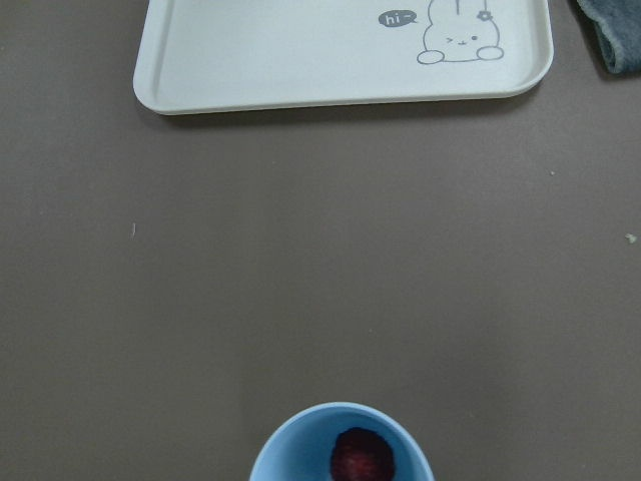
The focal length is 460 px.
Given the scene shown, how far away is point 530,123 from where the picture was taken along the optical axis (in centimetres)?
30.6

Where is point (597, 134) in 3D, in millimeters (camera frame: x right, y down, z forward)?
(177, -67, 296)

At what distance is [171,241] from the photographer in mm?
323

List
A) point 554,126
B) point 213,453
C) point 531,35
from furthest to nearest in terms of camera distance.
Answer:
1. point 531,35
2. point 554,126
3. point 213,453

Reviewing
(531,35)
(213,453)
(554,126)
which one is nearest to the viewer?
(213,453)

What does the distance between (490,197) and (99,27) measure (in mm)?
352

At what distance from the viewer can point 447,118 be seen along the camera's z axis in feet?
1.040

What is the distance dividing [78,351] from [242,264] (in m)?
0.124

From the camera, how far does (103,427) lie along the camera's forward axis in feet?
0.954

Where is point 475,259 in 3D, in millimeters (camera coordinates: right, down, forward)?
(94, 12, 285)

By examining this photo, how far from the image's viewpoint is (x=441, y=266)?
0.942ft

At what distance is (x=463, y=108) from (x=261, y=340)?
0.674 ft

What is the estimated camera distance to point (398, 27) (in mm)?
344

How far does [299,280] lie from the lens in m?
0.299

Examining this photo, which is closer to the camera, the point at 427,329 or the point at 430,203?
the point at 427,329

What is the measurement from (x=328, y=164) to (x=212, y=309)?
0.124 meters

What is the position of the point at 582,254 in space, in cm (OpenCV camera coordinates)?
(15.5, 0.9, 27.5)

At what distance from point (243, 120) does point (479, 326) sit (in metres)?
0.217

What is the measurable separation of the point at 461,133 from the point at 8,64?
15.22 inches

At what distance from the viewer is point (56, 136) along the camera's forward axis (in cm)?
36.8

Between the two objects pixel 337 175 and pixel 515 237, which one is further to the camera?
pixel 337 175

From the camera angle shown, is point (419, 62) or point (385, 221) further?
point (419, 62)

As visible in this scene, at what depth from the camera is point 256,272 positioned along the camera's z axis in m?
0.306
